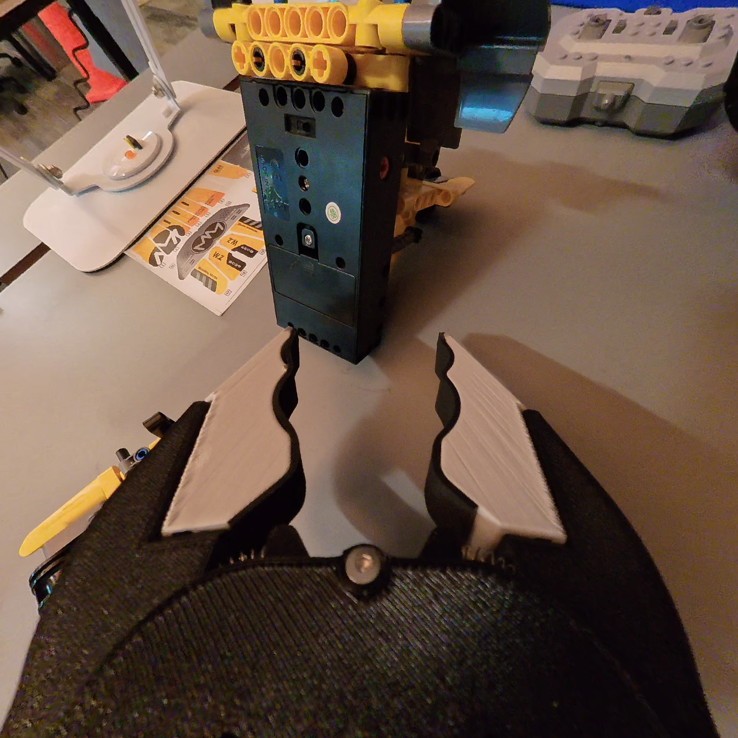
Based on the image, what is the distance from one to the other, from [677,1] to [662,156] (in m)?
0.13

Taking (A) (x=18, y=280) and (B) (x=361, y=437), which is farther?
(A) (x=18, y=280)

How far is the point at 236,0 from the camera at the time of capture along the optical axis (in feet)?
0.34

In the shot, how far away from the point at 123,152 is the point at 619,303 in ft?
1.39

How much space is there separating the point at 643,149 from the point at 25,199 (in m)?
0.55

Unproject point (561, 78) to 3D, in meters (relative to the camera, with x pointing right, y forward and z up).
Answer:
(0.113, 0.181, 0.169)

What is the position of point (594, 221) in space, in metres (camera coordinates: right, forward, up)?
(0.128, 0.176, 0.084)

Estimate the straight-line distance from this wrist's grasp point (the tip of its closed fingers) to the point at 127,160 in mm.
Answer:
317

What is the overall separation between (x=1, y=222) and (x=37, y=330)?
0.18m

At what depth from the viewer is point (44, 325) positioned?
247mm

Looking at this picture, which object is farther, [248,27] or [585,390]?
[585,390]

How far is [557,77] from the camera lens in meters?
0.18

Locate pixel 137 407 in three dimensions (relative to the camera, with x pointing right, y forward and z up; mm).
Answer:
(-148, 198, -25)

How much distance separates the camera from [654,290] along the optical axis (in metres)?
0.15

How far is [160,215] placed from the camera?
26.7 centimetres

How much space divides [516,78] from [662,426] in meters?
0.14

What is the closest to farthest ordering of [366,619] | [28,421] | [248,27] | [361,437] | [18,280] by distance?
[366,619]
[248,27]
[361,437]
[28,421]
[18,280]

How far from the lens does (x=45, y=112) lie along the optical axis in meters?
2.28

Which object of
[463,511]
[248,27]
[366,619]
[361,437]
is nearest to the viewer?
[366,619]

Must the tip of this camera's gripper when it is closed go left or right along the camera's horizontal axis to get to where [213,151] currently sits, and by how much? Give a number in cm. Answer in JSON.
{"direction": "left", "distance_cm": 14.1}

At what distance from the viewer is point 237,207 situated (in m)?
0.25

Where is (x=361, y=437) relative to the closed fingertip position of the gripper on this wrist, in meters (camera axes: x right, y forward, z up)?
(-0.004, 0.007, -0.050)

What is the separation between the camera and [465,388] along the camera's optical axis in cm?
10.0

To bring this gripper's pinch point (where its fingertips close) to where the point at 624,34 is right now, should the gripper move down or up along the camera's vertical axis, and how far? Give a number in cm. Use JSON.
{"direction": "up", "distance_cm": 17.2}

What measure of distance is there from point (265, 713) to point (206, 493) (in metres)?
0.04

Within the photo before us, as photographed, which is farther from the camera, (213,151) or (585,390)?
(213,151)

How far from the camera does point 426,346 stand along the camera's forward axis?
0.561 ft
